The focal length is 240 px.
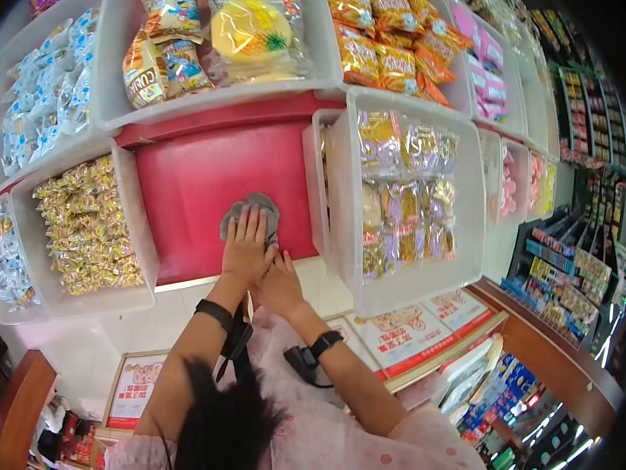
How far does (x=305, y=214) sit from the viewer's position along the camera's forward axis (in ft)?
1.700

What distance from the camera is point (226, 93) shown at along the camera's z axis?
0.274 meters

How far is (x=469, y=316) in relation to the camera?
1292 mm

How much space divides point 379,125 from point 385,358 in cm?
118.0

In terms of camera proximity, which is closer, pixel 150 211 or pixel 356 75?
pixel 356 75

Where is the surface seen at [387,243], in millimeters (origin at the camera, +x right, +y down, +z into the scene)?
(118, 12, 367)

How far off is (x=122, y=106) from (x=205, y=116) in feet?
0.475

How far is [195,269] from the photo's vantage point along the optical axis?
482 mm

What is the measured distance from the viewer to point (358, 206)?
0.284 metres

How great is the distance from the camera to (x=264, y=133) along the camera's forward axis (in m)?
0.445

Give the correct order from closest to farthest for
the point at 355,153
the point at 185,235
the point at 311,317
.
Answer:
the point at 355,153 → the point at 311,317 → the point at 185,235

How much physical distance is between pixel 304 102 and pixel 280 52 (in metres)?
0.149

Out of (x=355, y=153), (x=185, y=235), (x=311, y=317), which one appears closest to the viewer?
(x=355, y=153)

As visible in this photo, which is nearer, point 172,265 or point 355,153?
point 355,153

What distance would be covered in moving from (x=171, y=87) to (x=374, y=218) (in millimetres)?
371

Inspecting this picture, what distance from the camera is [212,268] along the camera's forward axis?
0.491m

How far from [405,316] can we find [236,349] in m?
1.329

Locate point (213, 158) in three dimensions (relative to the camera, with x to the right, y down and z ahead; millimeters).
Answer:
(-192, -154, 432)

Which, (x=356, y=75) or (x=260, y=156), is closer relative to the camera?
(x=356, y=75)

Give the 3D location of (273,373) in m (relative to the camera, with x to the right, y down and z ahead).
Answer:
(-0.061, 0.227, 0.346)

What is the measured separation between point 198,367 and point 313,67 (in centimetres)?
36.4

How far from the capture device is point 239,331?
13.60 inches

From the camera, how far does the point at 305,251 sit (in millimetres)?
544
